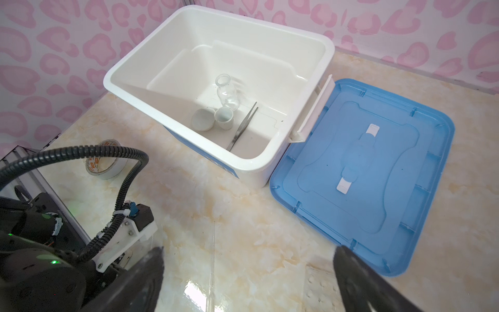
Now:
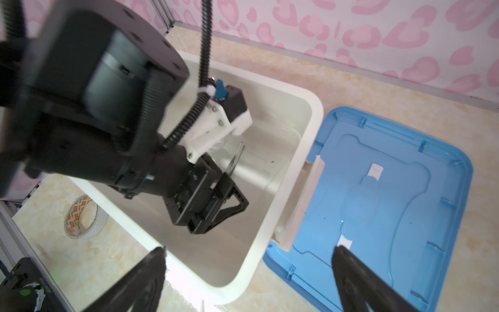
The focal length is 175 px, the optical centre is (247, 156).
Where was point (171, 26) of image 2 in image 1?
hidden
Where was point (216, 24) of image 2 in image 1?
[235, 11]
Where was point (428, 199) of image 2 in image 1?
[417, 152]
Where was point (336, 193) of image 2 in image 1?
[338, 146]
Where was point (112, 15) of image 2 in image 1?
out of view
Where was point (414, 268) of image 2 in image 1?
[404, 204]
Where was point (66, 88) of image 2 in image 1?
moved
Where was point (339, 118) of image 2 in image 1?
[343, 89]
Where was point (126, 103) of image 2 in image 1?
moved
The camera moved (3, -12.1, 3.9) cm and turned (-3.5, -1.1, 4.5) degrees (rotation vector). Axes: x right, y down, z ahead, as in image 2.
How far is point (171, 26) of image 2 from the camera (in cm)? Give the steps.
Same point in image 1: hidden, so can't triangulate
Depth by eye ≈ 66.0 cm
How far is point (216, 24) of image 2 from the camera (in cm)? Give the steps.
Same point in image 1: (235, 11)
Lens distortion: small, but non-square pixels can throw off triangulation
Depth by eye ≈ 56.6 cm
